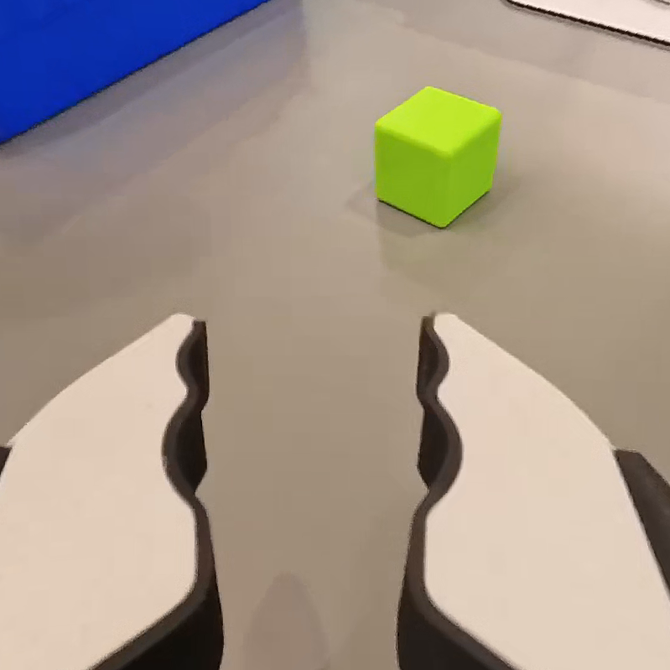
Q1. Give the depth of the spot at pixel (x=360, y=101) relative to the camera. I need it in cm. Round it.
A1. 40 centimetres

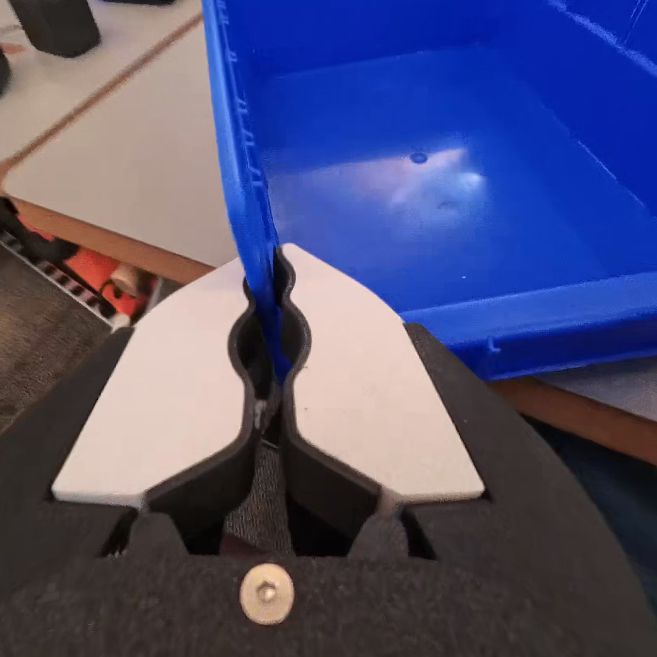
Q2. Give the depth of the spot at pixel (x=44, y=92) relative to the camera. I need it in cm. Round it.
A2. 36 centimetres

